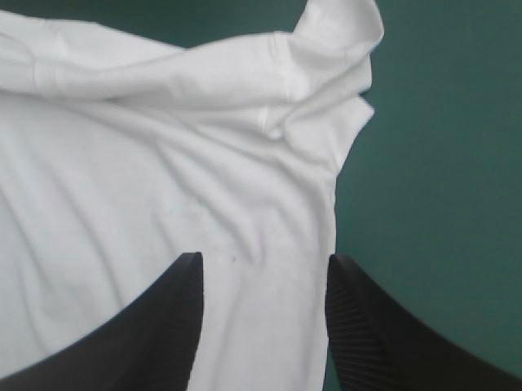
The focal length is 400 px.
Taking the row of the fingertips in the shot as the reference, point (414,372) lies below it.
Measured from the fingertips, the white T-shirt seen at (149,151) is 23.5 cm away.
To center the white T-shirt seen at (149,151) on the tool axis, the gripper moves 9.3 cm left and 2.4 cm down.
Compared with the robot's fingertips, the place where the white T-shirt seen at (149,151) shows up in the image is higher.
